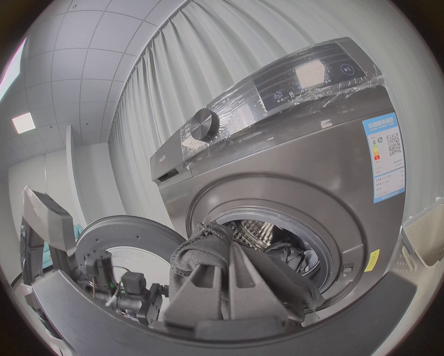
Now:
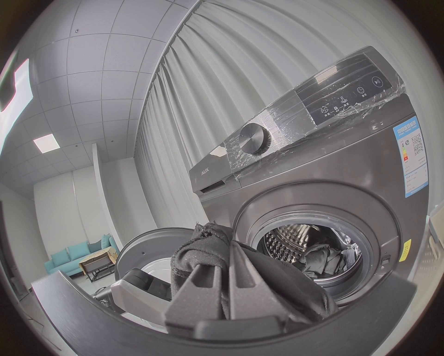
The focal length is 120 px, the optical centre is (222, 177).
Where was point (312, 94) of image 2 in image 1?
[268, 79]
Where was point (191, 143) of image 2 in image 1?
[164, 132]
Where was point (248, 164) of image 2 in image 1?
[197, 152]
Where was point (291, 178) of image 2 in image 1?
[239, 169]
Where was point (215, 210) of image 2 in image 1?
[170, 200]
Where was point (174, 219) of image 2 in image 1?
[144, 210]
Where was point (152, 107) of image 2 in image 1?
[131, 91]
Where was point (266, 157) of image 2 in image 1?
[215, 145]
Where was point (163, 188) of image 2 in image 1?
[134, 177]
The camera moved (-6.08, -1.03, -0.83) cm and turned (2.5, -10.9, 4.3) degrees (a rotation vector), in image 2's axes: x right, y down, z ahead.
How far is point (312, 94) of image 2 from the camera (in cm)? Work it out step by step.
Same point in image 1: (268, 79)
Lens distortion: too large to triangulate
Depth ≈ 14.0 cm
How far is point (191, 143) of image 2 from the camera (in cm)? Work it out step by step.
Same point in image 1: (164, 132)
Lens distortion: too large to triangulate
Depth ≈ 120.6 cm
